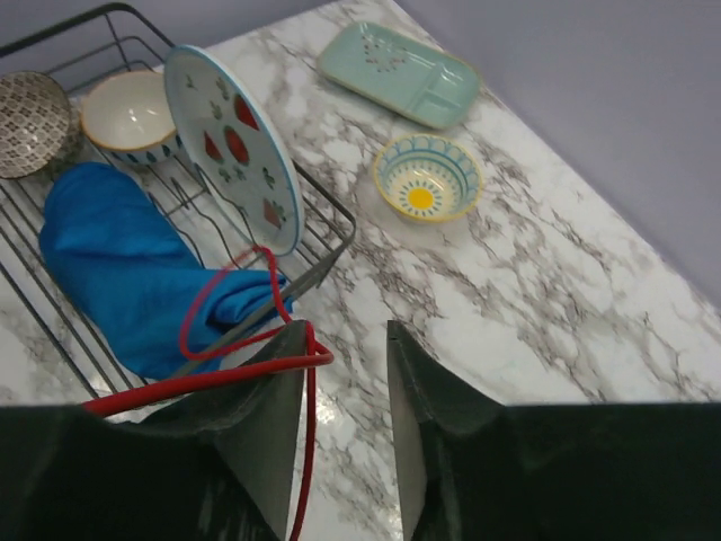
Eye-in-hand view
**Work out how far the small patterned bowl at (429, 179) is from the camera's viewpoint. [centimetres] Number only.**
55.0

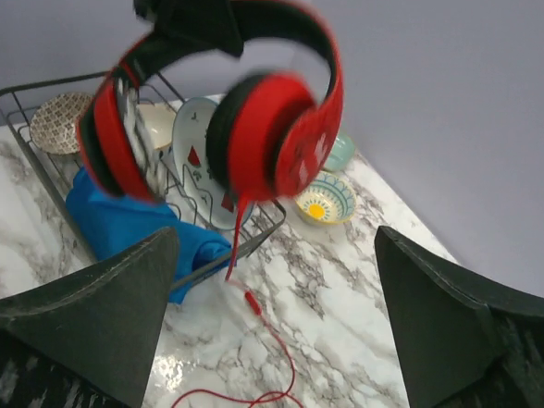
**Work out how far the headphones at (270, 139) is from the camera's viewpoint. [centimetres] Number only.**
20.8

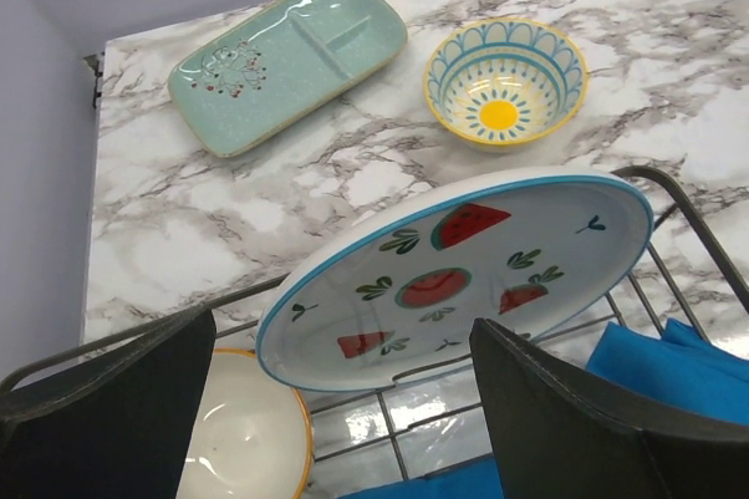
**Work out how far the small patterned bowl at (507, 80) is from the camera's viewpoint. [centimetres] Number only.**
42.0

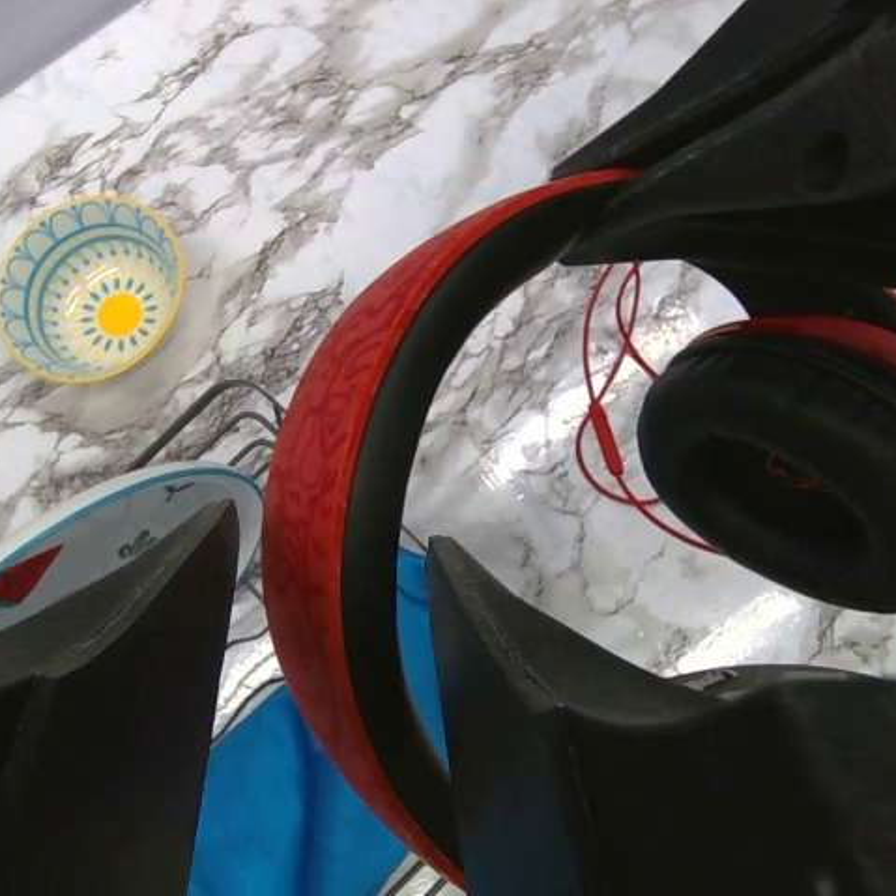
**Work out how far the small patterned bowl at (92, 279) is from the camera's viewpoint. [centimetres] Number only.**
49.5

